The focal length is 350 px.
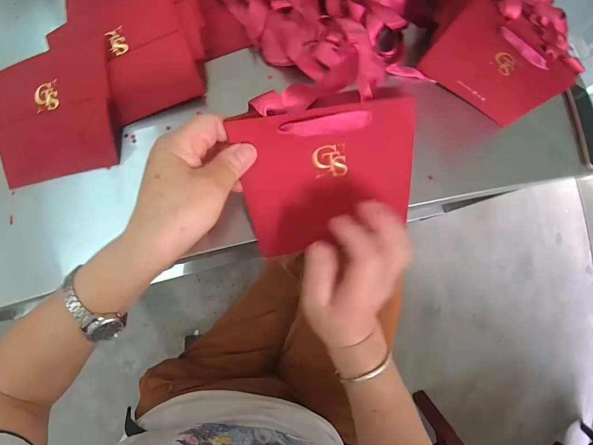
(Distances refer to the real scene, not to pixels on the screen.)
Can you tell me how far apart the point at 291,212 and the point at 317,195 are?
2.8 cm

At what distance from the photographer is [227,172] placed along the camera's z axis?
23.1 cm

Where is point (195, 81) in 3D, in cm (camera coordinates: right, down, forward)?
(-9.2, -13.9, 30.6)

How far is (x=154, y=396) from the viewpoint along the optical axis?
0.388 meters

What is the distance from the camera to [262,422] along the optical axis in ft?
1.042

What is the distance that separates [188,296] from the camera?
1.011m

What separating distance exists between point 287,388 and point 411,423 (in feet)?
0.575

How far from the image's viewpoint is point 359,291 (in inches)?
10.09

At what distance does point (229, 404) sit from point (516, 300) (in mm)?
1421

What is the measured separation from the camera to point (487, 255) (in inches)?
47.92

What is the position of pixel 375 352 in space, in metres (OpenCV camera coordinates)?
(0.077, 0.120, 0.304)

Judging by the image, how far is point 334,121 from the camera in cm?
23.7

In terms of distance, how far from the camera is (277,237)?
30.5 cm

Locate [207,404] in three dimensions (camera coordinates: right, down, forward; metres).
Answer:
(-0.095, 0.200, 0.335)

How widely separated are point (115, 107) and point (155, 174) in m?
0.139

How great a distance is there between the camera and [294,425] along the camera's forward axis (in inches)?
13.04

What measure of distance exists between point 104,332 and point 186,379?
214 millimetres

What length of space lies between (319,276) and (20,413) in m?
0.267
